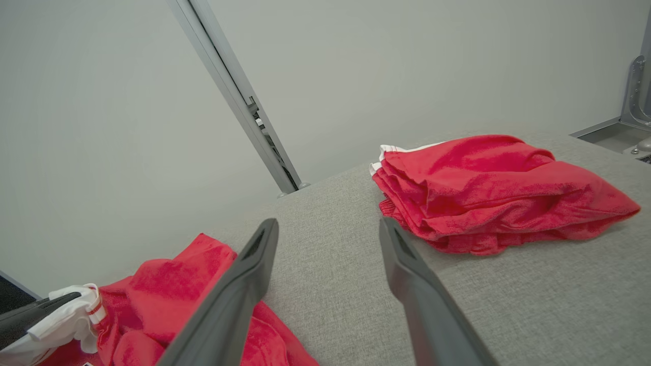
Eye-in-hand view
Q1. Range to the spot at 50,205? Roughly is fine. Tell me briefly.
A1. Close to 648 mm.

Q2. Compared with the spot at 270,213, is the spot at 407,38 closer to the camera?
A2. no

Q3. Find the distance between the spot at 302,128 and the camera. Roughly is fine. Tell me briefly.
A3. Depth: 643 mm.

